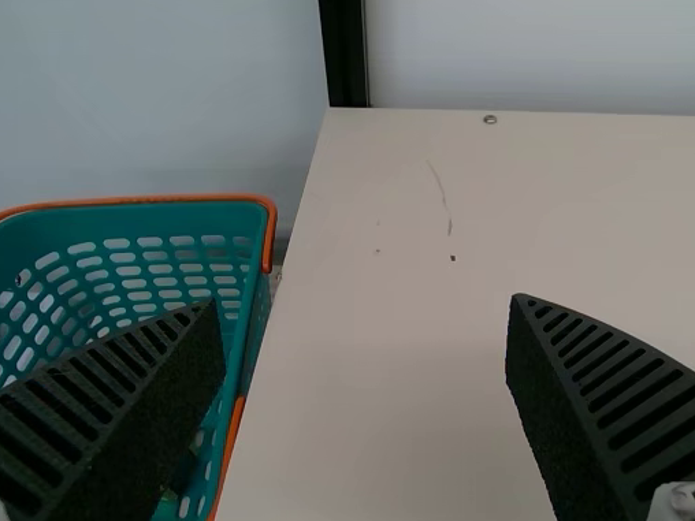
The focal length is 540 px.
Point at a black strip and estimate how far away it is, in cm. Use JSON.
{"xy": [341, 43], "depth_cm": 51.4}
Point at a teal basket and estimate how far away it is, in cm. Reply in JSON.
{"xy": [59, 275], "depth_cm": 54.8}
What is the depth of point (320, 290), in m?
0.388
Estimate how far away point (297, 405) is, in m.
0.326
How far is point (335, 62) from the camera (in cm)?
52.8
